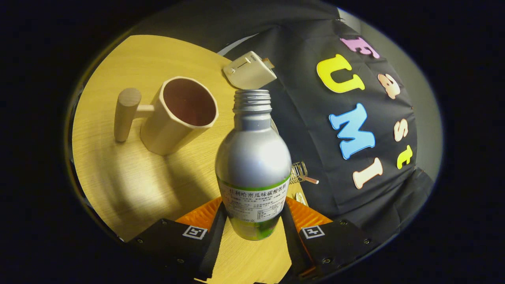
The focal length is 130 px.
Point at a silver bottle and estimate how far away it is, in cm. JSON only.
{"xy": [253, 157], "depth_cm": 8.0}
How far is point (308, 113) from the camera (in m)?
0.69
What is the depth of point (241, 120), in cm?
8.4
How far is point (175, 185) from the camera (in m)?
0.18
